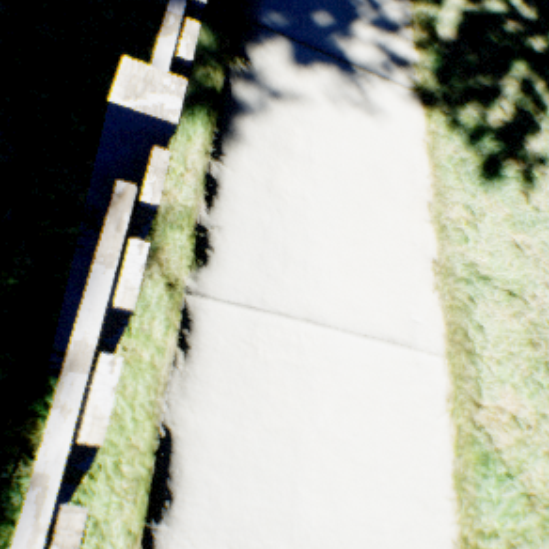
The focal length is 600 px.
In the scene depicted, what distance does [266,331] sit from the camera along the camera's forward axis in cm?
237

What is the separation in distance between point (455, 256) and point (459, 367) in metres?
0.63

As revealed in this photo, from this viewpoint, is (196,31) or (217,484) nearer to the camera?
(196,31)

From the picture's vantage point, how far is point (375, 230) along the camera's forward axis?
289 cm

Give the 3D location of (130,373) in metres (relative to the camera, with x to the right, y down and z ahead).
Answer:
(-0.49, 0.34, 2.07)

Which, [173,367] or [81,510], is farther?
[173,367]

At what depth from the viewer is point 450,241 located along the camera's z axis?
305cm

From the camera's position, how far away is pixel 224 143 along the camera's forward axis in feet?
9.15

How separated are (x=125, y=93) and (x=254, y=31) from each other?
2456 mm

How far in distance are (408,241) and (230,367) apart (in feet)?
3.93

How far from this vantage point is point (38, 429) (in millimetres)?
1972

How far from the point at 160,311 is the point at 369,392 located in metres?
0.89

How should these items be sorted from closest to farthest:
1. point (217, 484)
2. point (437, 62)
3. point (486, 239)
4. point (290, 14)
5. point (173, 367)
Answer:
point (217, 484), point (173, 367), point (486, 239), point (290, 14), point (437, 62)

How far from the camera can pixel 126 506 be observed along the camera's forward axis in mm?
1854

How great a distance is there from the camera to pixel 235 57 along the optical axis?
3.13 m

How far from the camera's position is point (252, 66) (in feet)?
10.3

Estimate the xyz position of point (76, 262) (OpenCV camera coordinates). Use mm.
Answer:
(-476, -29, 1473)

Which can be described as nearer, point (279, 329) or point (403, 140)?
point (279, 329)

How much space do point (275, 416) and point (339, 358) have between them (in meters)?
0.39

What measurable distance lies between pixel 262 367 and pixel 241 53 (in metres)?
1.75

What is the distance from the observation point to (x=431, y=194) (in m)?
3.18

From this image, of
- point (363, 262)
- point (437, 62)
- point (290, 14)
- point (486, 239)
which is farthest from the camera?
point (437, 62)

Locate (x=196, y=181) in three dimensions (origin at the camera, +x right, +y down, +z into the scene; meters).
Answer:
(-0.33, -0.40, 2.60)
